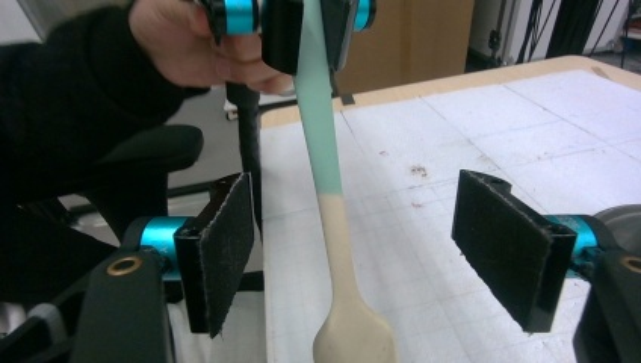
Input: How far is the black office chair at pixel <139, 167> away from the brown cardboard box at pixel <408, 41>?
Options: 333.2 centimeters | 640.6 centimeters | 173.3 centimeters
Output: 173.3 centimeters
